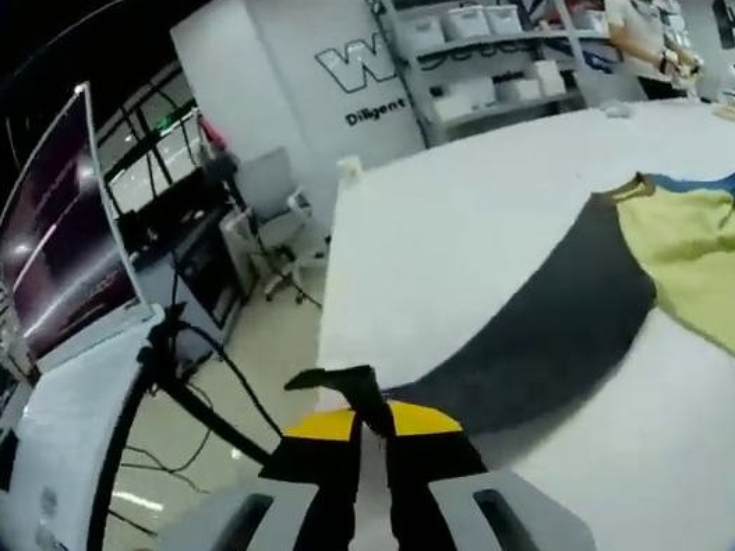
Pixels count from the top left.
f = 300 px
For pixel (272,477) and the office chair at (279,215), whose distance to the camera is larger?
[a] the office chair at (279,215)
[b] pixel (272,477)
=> [a] the office chair at (279,215)
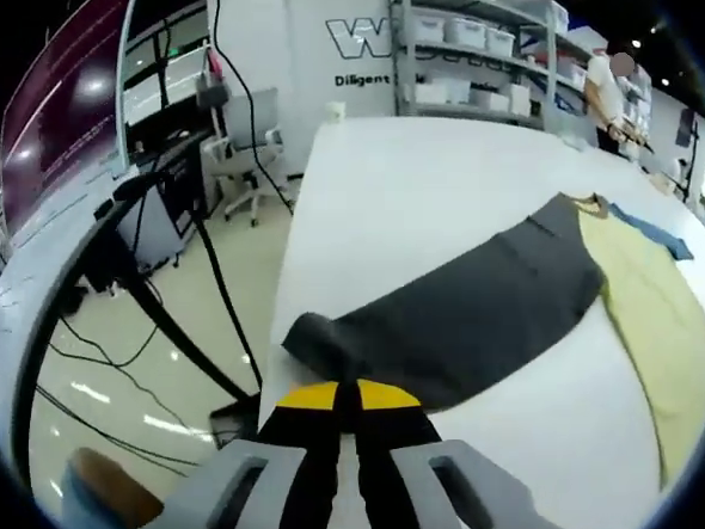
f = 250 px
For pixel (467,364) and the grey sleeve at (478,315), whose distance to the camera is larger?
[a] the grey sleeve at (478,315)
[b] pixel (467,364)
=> [a] the grey sleeve at (478,315)
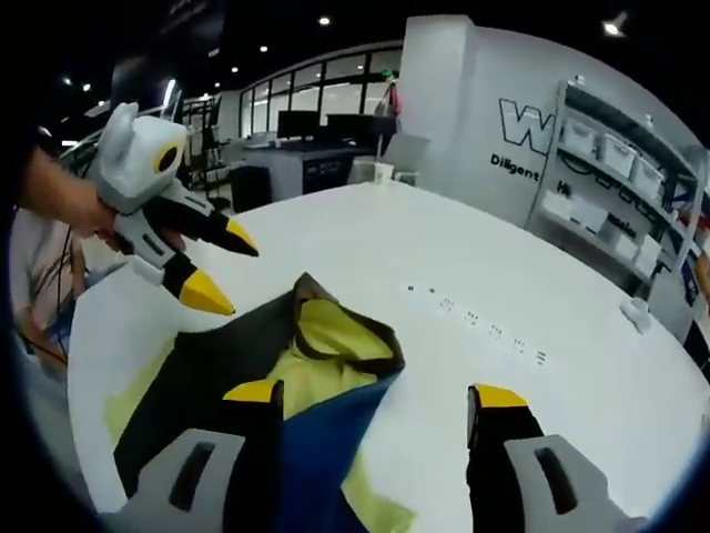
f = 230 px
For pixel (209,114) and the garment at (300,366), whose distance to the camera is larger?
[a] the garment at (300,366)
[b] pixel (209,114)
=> [b] pixel (209,114)
